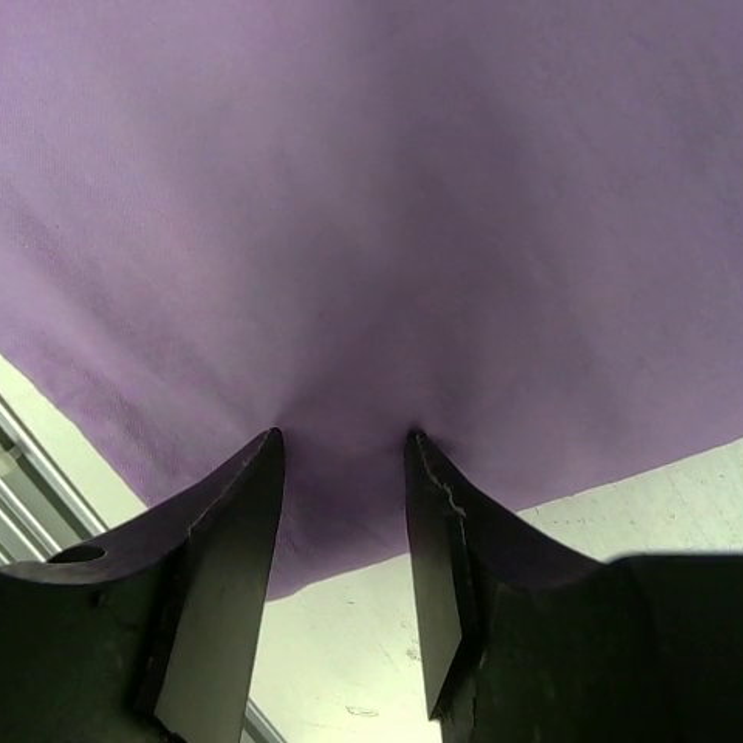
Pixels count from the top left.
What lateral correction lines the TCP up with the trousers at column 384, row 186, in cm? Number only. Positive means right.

0.9

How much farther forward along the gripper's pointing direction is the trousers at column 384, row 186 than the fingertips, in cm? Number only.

2.5

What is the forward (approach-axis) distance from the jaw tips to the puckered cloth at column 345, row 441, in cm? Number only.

0.5

